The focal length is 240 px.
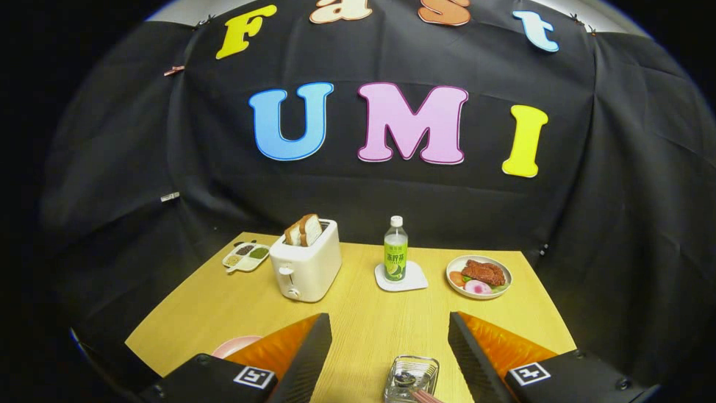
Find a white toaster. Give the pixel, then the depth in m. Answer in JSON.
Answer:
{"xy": [305, 268], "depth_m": 0.530}

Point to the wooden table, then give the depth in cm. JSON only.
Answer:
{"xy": [371, 318], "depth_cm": 49.9}

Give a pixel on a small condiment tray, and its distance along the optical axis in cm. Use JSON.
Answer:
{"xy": [246, 256], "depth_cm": 80.6}

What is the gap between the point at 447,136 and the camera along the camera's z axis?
71.3 centimetres

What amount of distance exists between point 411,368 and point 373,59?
0.939 meters

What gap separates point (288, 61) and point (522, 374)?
998 mm

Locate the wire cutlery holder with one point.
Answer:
(412, 382)

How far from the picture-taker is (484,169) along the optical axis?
0.724 meters

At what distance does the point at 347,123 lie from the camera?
2.517 feet

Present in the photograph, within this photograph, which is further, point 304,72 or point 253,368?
point 304,72

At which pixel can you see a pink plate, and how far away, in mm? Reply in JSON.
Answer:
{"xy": [233, 346], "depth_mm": 387}

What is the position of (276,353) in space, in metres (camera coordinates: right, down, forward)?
(-0.043, 0.081, 0.088)

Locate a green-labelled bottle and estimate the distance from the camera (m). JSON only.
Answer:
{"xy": [395, 250], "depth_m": 0.585}

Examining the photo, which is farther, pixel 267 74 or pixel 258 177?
pixel 258 177

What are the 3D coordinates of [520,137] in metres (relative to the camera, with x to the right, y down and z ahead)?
(0.538, -0.267, 0.658)

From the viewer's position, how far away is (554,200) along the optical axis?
697 mm

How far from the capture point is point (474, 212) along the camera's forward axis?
2.567 feet

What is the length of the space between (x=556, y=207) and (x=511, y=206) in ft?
0.722

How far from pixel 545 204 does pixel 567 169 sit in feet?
0.603

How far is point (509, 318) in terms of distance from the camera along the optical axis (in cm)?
42.2

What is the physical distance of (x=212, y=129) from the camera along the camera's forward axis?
2.883ft

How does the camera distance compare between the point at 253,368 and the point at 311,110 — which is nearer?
the point at 253,368

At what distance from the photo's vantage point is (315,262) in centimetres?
54.1
